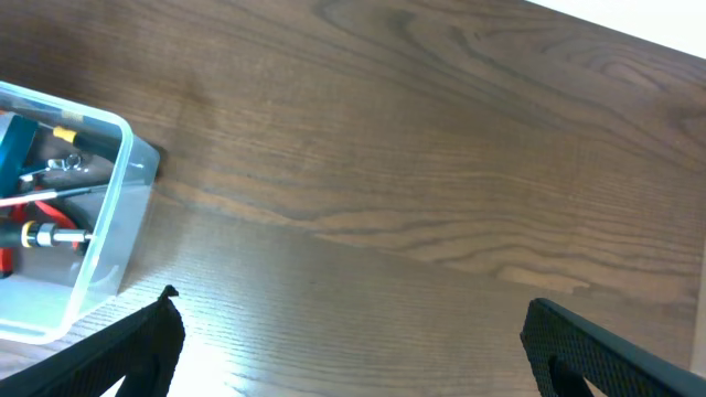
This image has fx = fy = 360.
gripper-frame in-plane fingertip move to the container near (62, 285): left by 29.4 cm, down by 16.0 cm
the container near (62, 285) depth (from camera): 36.1 cm
